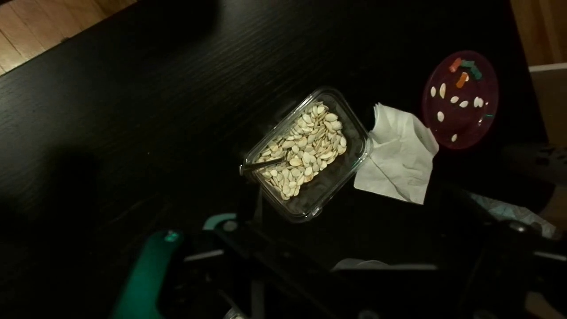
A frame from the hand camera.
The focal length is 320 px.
how far away is the spot at pixel (104,134) from the camera in this shot
(Unit: cm) Format: JSON

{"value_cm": 42.4}

Looking at this photo, what's the depth of the spot at pixel (169,125)? (Unit: cm) Format: JSON

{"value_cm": 45.0}

From the camera, how far is the spot at pixel (3,203)? (Unit: cm) Format: JSON

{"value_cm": 39.6}

Is the separation between the spot at pixel (332,13) and the camera under 74 cm? Format: JSON

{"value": true}

Quick one: depth of the spot at pixel (116,270)? (Unit: cm) Format: JSON

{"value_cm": 45.6}

